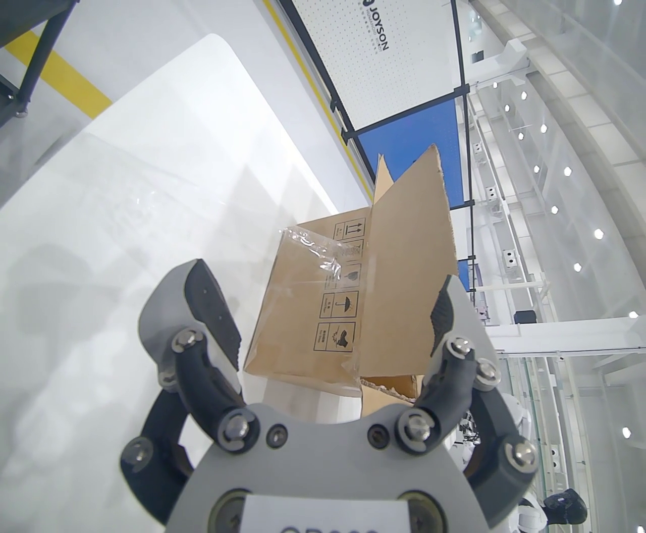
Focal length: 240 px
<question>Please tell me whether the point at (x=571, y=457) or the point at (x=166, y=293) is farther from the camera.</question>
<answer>the point at (x=571, y=457)</answer>
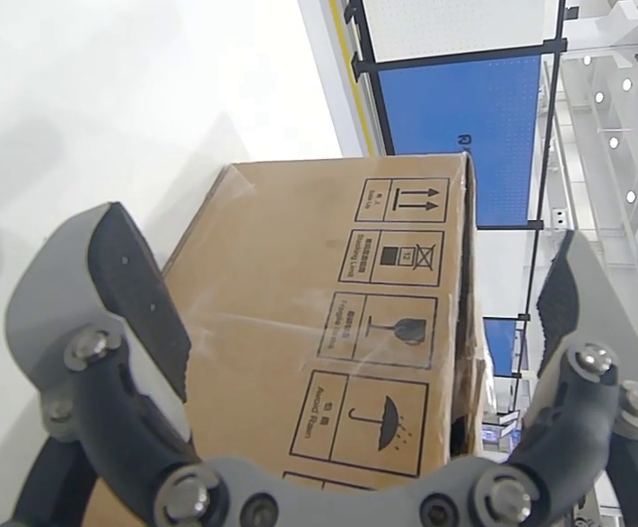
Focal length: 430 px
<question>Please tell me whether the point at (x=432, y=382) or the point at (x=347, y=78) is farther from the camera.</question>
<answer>the point at (x=347, y=78)</answer>
